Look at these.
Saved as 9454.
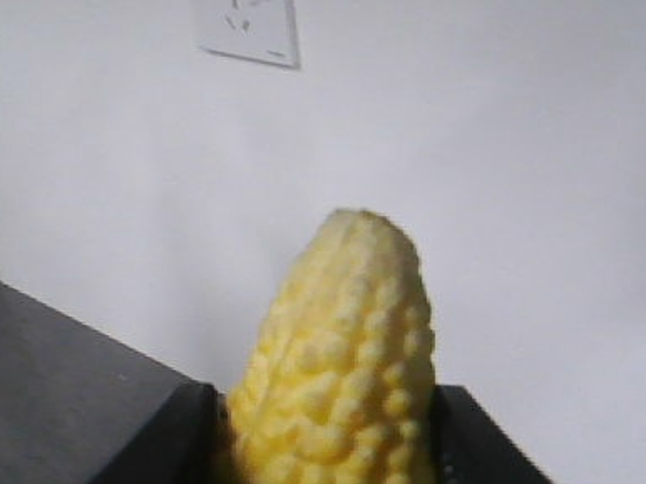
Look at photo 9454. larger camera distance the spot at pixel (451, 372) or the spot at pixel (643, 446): the spot at pixel (451, 372)
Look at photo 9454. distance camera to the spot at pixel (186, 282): 0.771 meters
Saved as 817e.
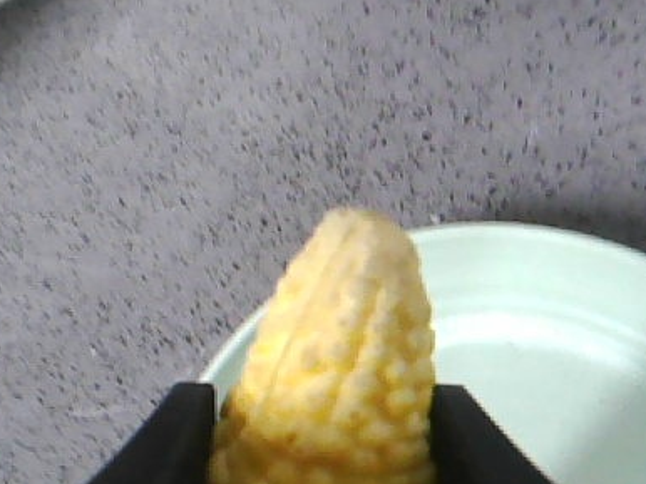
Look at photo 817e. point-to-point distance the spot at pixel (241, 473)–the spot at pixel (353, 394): 0.016 meters
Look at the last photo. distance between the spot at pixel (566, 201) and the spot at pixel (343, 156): 0.071 meters
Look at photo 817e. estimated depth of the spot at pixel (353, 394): 0.097 meters
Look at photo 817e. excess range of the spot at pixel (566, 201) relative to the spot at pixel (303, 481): 0.134 meters
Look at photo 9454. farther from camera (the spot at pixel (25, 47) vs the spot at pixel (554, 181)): the spot at pixel (25, 47)
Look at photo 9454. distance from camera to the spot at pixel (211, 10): 0.573 meters
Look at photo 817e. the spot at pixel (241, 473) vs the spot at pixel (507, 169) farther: the spot at pixel (507, 169)
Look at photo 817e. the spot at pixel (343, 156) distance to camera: 0.260 meters
